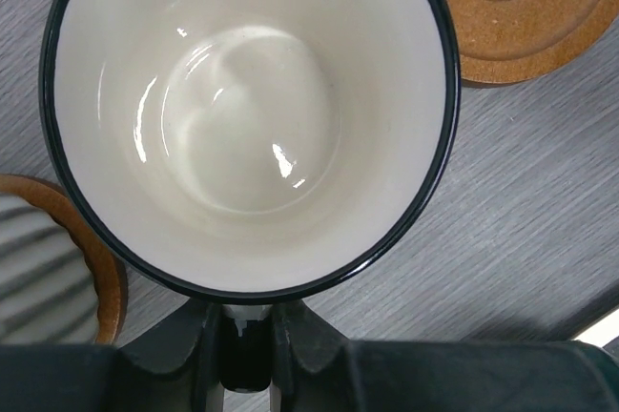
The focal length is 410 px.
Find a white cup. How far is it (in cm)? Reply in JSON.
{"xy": [251, 116], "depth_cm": 10.8}
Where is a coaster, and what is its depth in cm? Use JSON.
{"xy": [43, 195], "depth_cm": 17.9}
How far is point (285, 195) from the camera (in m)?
0.109
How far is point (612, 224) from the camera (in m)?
0.191
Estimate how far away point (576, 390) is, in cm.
3.1
